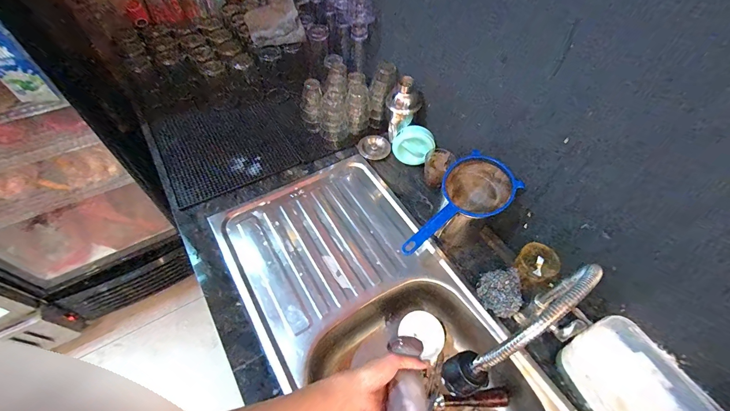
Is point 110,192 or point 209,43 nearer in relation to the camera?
point 209,43

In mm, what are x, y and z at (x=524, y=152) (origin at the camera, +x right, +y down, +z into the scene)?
(297, -99, 590)

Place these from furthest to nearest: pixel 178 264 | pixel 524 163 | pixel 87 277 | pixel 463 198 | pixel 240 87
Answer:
pixel 178 264
pixel 87 277
pixel 240 87
pixel 463 198
pixel 524 163

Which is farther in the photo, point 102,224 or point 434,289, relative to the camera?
point 102,224

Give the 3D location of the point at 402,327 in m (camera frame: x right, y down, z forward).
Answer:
(0.078, 0.255, 0.663)

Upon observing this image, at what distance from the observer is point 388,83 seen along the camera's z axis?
2.616 ft

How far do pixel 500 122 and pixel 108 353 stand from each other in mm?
1770

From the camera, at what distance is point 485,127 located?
25.96 inches

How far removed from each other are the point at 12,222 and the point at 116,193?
265 millimetres

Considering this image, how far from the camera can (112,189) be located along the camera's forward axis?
1.08 m

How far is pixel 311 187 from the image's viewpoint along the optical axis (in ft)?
2.56

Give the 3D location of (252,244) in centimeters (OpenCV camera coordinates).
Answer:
(-23.8, 8.2, 67.1)

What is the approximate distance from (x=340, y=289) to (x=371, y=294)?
63mm

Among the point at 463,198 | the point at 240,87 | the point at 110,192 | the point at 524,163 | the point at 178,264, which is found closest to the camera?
the point at 524,163

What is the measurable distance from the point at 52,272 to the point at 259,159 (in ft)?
3.11

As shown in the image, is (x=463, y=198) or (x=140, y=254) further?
(x=140, y=254)

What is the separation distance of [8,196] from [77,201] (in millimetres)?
156

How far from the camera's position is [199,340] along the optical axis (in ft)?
4.97

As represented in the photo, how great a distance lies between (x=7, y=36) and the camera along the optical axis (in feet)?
2.16

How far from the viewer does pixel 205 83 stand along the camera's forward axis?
2.919 ft

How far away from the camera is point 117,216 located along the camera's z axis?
1.15 metres

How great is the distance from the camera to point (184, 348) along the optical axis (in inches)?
58.80

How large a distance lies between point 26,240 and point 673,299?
64.81 inches
